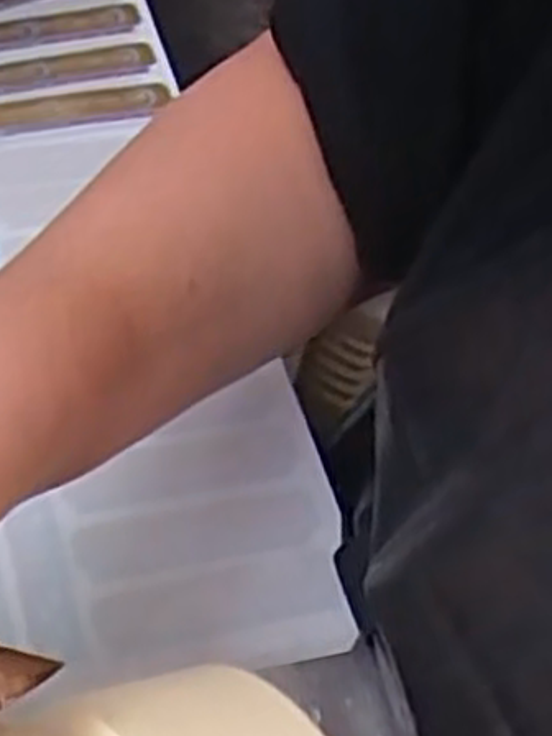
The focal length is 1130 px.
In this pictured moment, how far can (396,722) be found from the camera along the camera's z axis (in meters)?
0.396

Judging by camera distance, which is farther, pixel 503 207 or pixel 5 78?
pixel 5 78

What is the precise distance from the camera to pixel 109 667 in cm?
39.0

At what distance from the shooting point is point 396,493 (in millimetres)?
321

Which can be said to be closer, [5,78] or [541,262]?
[541,262]

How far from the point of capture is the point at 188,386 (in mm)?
340

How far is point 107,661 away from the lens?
0.391 metres

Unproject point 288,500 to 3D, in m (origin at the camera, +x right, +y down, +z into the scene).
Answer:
(0.004, 0.052, 0.442)

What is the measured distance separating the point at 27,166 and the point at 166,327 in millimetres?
238

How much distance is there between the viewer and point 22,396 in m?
0.259

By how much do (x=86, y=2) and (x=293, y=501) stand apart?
0.308m

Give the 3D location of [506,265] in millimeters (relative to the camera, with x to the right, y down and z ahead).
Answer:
(57, -25, 298)

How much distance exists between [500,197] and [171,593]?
191mm

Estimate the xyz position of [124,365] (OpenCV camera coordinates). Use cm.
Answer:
(-4.0, -0.1, 29.8)

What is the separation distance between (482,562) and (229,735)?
7.8 cm

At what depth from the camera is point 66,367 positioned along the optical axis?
273 mm

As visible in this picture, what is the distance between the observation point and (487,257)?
0.306 meters

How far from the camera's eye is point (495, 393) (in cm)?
29.3

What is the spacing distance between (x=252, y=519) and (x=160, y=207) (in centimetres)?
15.3

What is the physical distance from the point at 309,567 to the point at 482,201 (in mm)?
171
